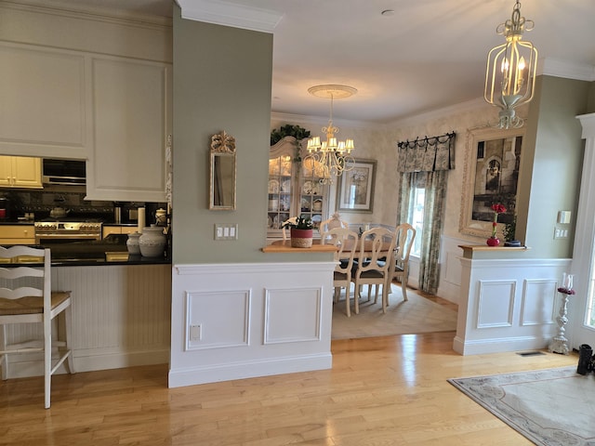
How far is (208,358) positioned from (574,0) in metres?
3.43

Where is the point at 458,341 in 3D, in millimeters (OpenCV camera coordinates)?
(1555, 1143, 3592)

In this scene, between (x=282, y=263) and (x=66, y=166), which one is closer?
(x=282, y=263)

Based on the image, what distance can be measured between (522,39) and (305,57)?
70.5 inches

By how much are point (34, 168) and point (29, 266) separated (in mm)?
2940

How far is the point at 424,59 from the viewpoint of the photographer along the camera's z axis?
335 cm

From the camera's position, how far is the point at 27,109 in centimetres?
271

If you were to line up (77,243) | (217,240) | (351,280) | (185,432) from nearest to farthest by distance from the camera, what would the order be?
(185,432)
(217,240)
(77,243)
(351,280)

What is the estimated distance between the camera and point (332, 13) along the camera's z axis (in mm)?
2578

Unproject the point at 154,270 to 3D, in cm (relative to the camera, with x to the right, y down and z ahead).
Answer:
(-116, 39, 303)

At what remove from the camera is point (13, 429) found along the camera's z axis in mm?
2203

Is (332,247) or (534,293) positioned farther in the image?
(534,293)

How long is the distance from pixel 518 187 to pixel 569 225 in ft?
2.51

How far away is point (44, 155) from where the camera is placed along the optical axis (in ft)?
9.14

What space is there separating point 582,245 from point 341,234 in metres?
2.37

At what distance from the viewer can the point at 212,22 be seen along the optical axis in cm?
261

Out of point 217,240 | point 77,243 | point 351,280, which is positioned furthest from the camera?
point 351,280

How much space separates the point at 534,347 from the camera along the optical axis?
372cm

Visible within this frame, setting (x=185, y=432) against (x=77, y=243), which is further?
(x=77, y=243)

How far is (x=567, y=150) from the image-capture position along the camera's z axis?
355 centimetres

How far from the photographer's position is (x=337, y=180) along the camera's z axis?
257 inches

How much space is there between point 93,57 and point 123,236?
6.30 ft

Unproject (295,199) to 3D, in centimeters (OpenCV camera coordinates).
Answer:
(-4, -39, 612)
